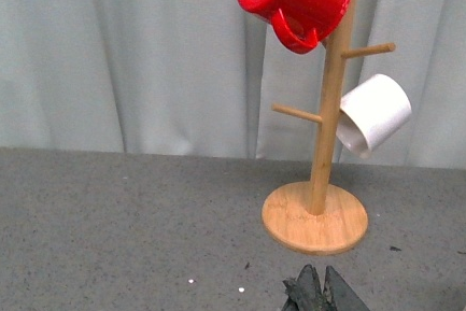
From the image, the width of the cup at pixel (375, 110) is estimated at 6.4 cm.
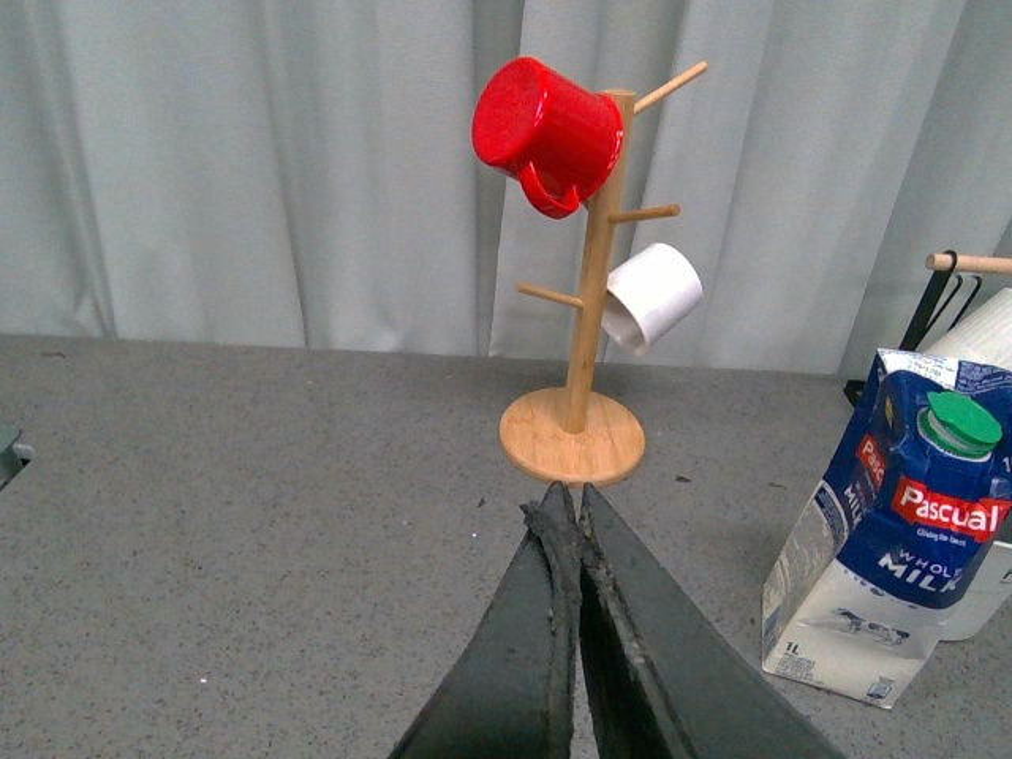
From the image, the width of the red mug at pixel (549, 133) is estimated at 6.8 cm.
